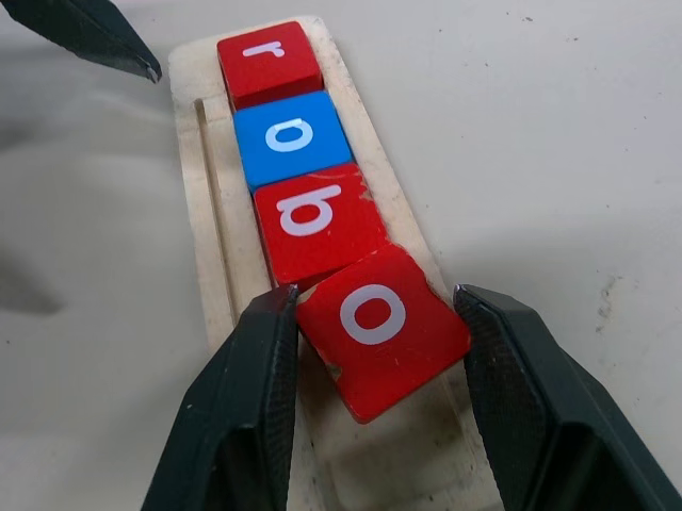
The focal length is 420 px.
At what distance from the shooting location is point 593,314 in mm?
103

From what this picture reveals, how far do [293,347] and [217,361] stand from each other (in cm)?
2.4

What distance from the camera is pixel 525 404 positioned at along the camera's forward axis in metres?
0.067

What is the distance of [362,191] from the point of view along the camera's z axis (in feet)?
0.384

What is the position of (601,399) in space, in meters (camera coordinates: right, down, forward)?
(0.041, 0.023, 0.065)

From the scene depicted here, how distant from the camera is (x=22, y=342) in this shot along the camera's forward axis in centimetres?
11.1

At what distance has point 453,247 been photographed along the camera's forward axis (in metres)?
0.114

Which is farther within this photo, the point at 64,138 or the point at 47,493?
the point at 64,138

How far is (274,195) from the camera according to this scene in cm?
11.5

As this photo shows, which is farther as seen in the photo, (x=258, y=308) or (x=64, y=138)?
(x=64, y=138)

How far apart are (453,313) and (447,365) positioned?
12 mm

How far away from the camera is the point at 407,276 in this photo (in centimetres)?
10.1

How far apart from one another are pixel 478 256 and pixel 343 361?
1.88 inches

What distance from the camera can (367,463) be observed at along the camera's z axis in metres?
0.088

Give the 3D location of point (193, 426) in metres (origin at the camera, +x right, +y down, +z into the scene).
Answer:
(-0.021, 0.025, 0.062)

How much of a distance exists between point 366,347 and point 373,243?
0.098 feet

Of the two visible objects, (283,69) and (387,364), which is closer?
(387,364)
